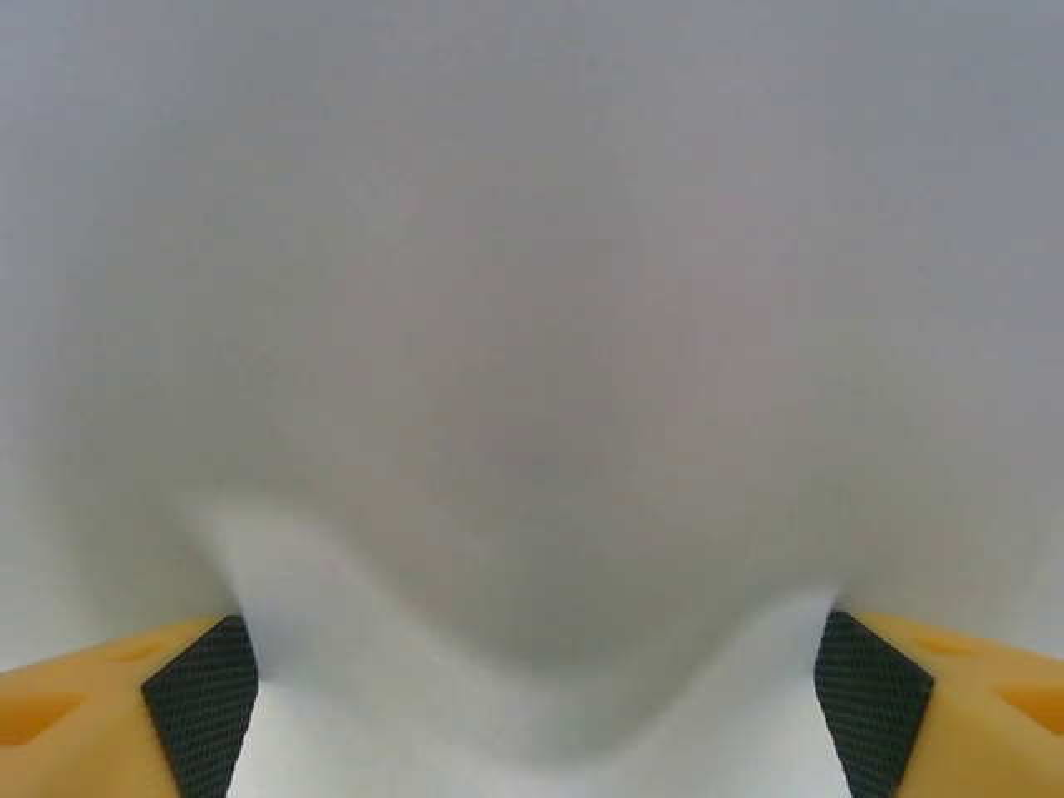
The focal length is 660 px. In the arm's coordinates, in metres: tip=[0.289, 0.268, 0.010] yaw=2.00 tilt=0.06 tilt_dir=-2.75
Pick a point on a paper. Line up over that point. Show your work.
Paper: pixel (532, 334)
Spot straight below the gripper: (534, 647)
Gap right in the picture ≈ 0.000 m
Gap up in the picture ≈ 0.047 m
Picture right, in the arm's axes = (cos(yaw), sin(yaw)) = (cos(2.00), sin(2.00)) = (-0.416, 0.909)
Picture up, in the arm's axes = (-sin(yaw), cos(yaw)) = (-0.909, -0.416)
Move = gap right * picture right + gap up * picture up = 0.000 * (-0.416, 0.909) + 0.047 * (-0.909, -0.416) = (-0.043, -0.020) m
Target = tip + move = (0.289, 0.268) + (-0.043, -0.020) = (0.246, 0.248) m
Distance to move = sqrt((-0.043)^2 + (-0.020)^2) = 0.047 m
Lined up already (within 0.02 m)? 0.047 >= 0.02, so no
